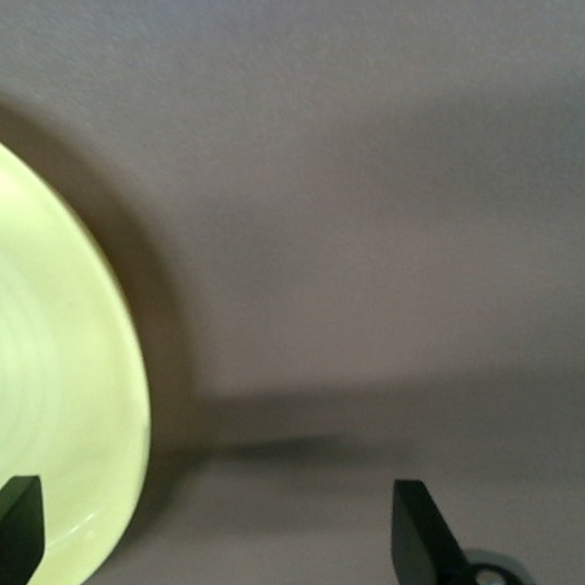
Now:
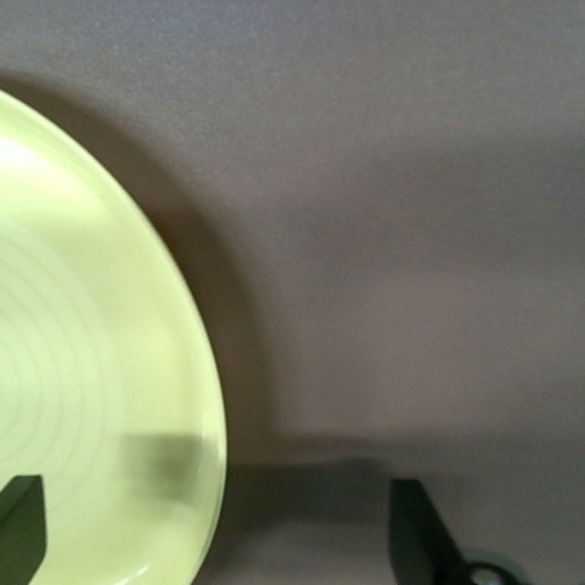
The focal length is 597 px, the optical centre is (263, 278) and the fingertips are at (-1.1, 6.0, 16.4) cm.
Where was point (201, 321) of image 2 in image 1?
[129, 304]
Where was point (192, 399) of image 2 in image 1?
[119, 370]
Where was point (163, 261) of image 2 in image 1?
[85, 244]
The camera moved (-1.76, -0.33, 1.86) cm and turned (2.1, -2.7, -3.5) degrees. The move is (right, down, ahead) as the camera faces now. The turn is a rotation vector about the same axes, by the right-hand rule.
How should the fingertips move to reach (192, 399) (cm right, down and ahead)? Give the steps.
Match in image 1: (119, 370)
Lens distortion: small
With the camera's turn undone = (119, 370) rotated by (-2.1, 2.7, 3.5) degrees = (142, 383)
Disparity in x = 142 - 192 = -50 px
Pixels from centre = 142 - 263 = -121 px
Depth = (focal length × move right - pixels from centre × move ahead) / disparity = (597 × (-1.76) - (-121) × 1.86) / (-50) = (-1050.72 - (-225.06)) / (-50) = -825.66 / (-50) = 16.5 cm
Right of the camera = (x - centre x) × depth / focal length = (192 - 263) × 16.5 / 597 = -2.0 cm
Down from the camera = (y - centre y) × depth / focal length = (399 - 278) × 16.5 / 597 = 3.3 cm
From the fingertips = (right, down, depth) - fingertips = (-2.0, 3.3, 16.5) - (-1.1, 6.0, 16.4) = (-0.9, -2.7, 0.1) cm
Between the fingers? no
